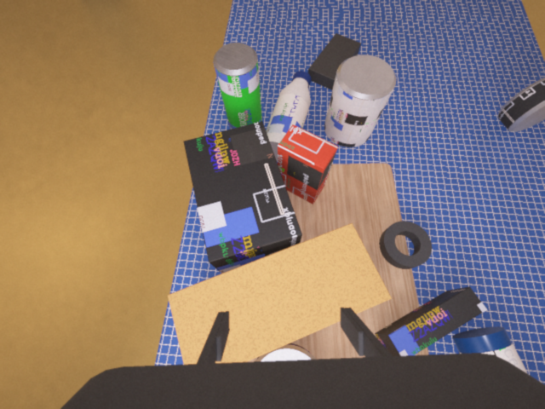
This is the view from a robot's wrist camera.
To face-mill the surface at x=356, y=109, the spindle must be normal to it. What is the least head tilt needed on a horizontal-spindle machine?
0 deg.
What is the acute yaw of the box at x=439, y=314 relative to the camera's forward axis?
65 deg.
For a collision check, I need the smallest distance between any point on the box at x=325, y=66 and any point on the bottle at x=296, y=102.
0.9 inches.
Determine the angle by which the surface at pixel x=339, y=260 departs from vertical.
90 deg.
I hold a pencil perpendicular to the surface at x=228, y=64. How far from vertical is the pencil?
1 deg.
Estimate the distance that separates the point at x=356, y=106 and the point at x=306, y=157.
4.2 inches.
